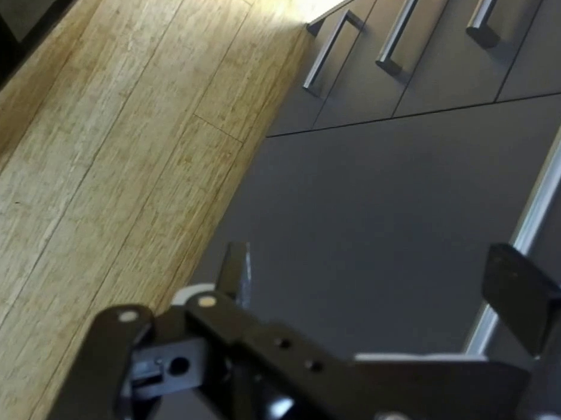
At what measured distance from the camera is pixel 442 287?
0.351 meters

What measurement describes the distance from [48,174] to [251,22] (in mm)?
562

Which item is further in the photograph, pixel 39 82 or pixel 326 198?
pixel 39 82

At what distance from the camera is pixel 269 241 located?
26.86 inches

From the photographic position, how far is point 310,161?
2.265 ft

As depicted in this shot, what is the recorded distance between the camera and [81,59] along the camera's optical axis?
900 mm

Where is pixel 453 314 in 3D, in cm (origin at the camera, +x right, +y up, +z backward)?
(13.0, -7.9, -33.0)

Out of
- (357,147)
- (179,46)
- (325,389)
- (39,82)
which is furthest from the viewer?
(179,46)

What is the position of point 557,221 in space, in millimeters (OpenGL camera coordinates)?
(181, -7, -286)

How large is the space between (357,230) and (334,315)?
0.099m

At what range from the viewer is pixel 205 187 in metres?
1.016

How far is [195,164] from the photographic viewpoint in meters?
1.002

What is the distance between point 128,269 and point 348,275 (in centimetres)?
64.8

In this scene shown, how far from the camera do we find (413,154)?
18.57 inches

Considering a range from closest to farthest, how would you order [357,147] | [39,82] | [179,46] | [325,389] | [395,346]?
[325,389]
[395,346]
[357,147]
[39,82]
[179,46]

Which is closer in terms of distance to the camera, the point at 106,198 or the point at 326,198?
the point at 326,198

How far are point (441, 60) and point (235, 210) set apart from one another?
0.505m

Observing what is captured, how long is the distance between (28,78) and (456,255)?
34.34 inches

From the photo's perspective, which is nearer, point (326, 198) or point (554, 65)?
point (554, 65)

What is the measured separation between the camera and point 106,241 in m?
0.946

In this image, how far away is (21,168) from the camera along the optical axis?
0.877m

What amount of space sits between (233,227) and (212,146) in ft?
0.818

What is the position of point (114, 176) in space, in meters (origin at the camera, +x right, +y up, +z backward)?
(-0.356, 0.072, -0.942)
